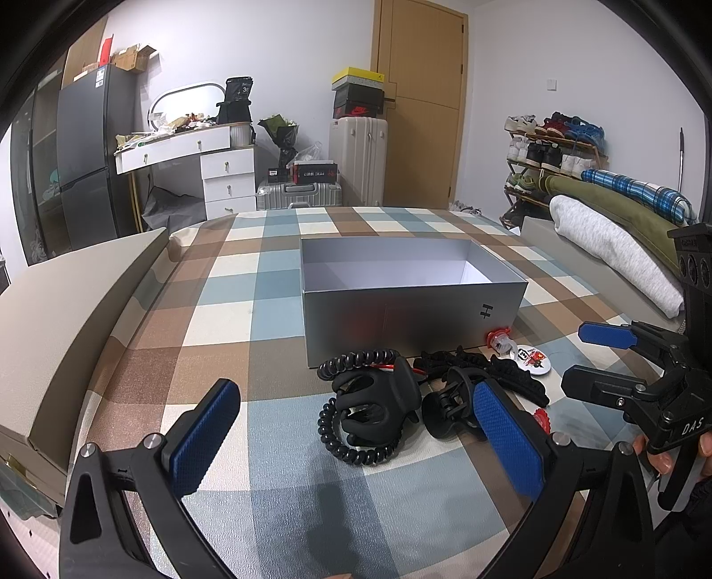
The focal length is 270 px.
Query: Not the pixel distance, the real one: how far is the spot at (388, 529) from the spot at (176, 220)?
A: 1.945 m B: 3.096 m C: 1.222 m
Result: A: 1.945 m
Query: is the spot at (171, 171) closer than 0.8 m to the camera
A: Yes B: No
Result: B: No
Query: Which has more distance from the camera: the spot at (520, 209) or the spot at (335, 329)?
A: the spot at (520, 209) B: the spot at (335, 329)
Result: A: the spot at (520, 209)
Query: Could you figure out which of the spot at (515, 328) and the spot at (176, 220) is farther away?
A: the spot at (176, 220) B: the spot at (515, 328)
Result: A: the spot at (176, 220)
